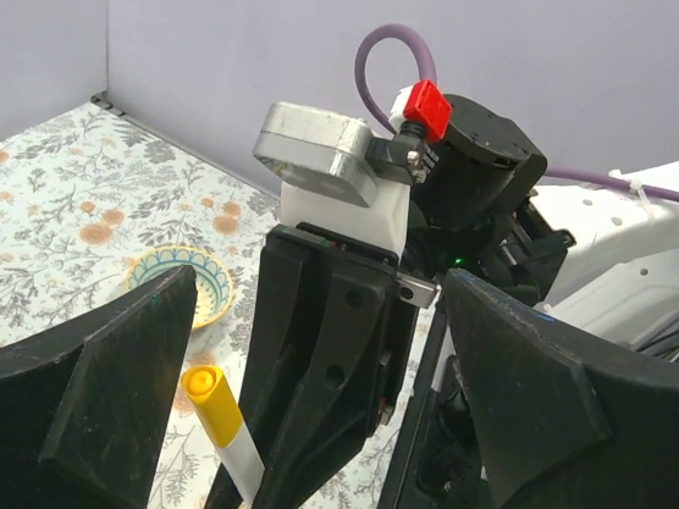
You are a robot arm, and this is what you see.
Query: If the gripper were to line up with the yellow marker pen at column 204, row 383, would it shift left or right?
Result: left
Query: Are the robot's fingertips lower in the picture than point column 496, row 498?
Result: no
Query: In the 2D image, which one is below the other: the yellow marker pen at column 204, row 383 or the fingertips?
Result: the yellow marker pen at column 204, row 383
